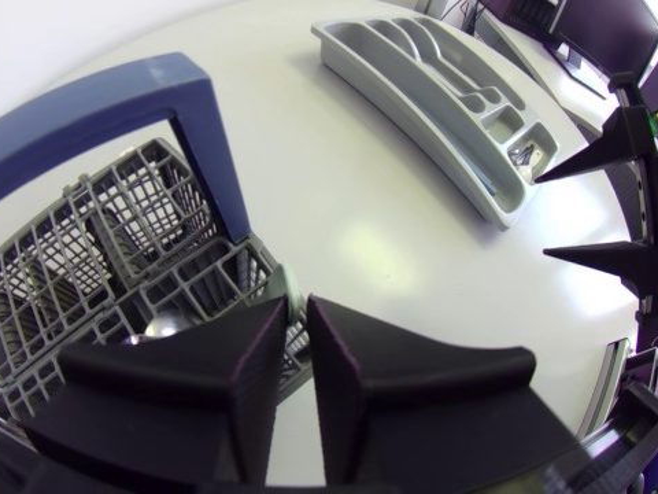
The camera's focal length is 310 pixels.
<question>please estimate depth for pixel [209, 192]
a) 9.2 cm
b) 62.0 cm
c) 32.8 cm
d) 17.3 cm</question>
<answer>a)</answer>
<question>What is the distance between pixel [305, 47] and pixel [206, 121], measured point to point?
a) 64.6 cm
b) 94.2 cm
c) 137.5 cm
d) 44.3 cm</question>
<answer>d)</answer>
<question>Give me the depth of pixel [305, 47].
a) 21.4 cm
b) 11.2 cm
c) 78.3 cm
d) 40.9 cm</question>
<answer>d)</answer>
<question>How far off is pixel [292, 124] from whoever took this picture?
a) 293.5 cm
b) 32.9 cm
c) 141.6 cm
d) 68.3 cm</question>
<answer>b)</answer>
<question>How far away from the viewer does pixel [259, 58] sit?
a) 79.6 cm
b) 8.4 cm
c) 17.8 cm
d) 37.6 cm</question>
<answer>d)</answer>
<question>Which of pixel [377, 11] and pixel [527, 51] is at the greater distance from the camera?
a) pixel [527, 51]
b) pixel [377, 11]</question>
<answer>a)</answer>
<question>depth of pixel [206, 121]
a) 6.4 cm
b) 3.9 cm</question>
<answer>a)</answer>
